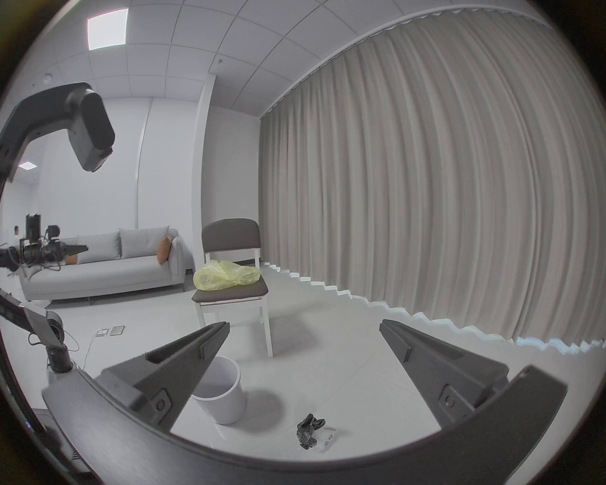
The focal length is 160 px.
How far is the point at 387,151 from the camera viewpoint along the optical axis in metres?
1.186

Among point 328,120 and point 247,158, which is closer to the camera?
point 328,120

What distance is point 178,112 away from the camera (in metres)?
1.745

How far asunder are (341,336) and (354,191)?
123.7 cm

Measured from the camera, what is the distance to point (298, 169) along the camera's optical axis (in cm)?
204.3

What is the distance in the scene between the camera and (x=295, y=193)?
2178mm

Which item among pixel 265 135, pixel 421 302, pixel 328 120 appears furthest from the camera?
pixel 265 135

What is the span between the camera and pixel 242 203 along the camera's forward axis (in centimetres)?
282.0

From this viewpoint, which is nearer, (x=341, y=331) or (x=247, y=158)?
(x=341, y=331)

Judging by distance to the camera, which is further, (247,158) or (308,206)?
(247,158)

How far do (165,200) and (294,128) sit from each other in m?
2.138

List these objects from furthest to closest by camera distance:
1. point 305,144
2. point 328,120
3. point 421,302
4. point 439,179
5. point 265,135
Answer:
point 265,135
point 305,144
point 328,120
point 421,302
point 439,179

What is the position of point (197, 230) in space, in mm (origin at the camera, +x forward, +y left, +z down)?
(1735, 1243, -149)

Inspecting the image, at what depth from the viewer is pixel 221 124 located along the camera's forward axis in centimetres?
236.2

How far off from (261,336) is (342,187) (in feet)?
4.889

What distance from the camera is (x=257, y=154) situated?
2.889m

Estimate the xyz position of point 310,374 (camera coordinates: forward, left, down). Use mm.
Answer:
(710, -46, 678)

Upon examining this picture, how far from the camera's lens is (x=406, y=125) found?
989 mm

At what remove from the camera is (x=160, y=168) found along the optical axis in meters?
1.792

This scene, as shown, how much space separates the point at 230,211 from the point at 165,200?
1.084 m

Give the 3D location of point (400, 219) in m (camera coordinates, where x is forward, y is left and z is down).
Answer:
(1.156, -0.773, -0.187)

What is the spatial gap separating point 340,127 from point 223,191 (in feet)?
6.882

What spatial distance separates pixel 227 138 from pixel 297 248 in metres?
2.348
